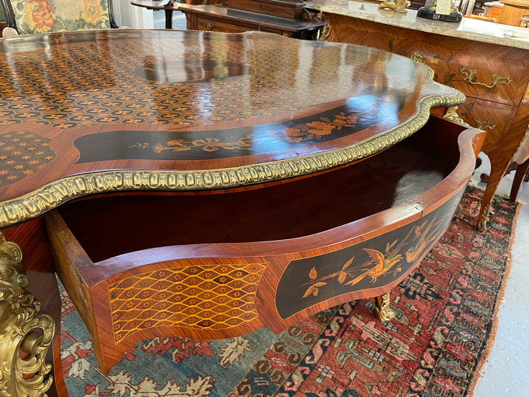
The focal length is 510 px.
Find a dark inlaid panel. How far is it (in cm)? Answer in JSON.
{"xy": [362, 263], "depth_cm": 73.7}
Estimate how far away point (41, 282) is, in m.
0.784
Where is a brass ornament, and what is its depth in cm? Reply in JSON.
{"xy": [473, 77], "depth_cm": 144.9}
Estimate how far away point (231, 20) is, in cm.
187.6
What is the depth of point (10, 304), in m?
0.668
